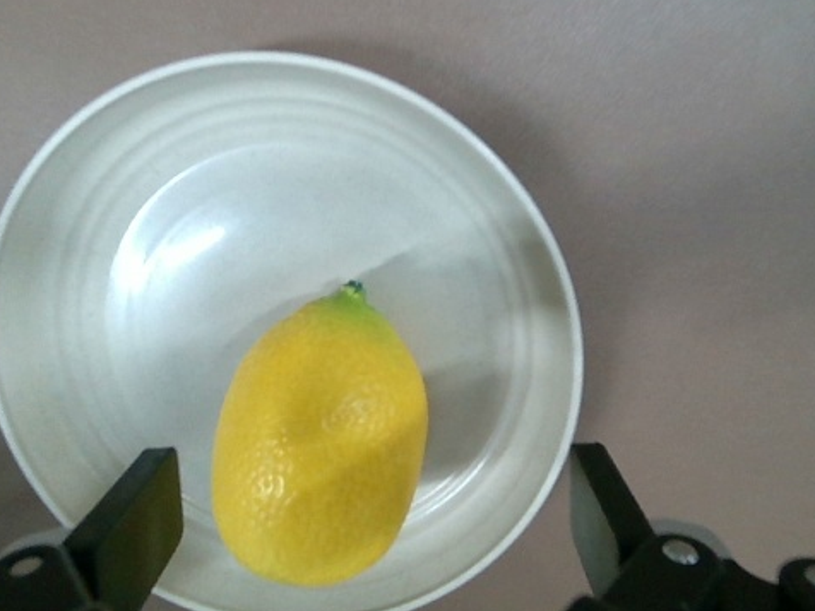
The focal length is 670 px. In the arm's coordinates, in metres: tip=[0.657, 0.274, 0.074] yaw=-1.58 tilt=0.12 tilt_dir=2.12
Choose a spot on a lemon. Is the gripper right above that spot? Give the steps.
Lemon: at (322, 423)
Where the gripper would land: (386, 422)
Offset right in the image: about -0.016 m
Offset up in the image: about 0.002 m
Image right, in the arm's axes = (cos(yaw), sin(yaw)) = (cos(-1.58), sin(-1.58)) = (-0.009, -1.000)
Image up, in the arm's axes = (-sin(yaw), cos(yaw)) = (1.000, -0.009)
Move = offset right * image right + offset up * image up = -0.016 * (-0.009, -1.000) + 0.002 * (1.000, -0.009) = (0.002, 0.016) m
New position = tip + move = (0.657, 0.274) + (0.002, 0.016) = (0.659, 0.290) m
Distance to move = sqrt(0.002^2 + 0.016^2) = 0.016 m
Lined up (within 0.02 m)? 0.016 < 0.02, so yes
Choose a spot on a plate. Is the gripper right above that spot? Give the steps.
Plate: at (228, 185)
Where the gripper would land: (386, 422)
Offset right in the image: about -0.060 m
Offset up in the image: about 0.057 m
Image right, in the arm's axes = (cos(yaw), sin(yaw)) = (cos(-1.58), sin(-1.58)) = (-0.009, -1.000)
Image up, in the arm's axes = (-sin(yaw), cos(yaw)) = (1.000, -0.009)
Move = offset right * image right + offset up * image up = -0.060 * (-0.009, -1.000) + 0.057 * (1.000, -0.009) = (0.058, 0.059) m
New position = tip + move = (0.657, 0.274) + (0.058, 0.059) = (0.715, 0.333) m
Distance to move = sqrt(0.058^2 + 0.059^2) = 0.083 m
Lined up (within 0.02 m)? 0.083 >= 0.02, so no
